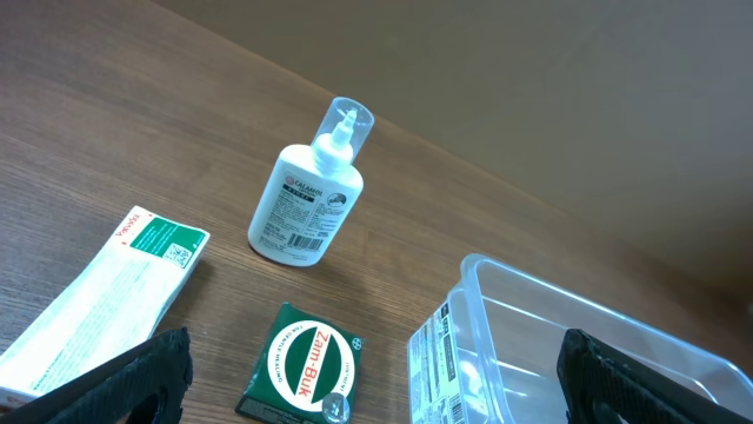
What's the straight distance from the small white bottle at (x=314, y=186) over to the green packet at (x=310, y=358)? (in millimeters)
approximately 110 mm
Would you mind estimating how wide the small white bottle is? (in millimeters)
approximately 60 mm
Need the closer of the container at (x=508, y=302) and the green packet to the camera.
the green packet
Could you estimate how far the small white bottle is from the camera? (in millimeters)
approximately 259 mm
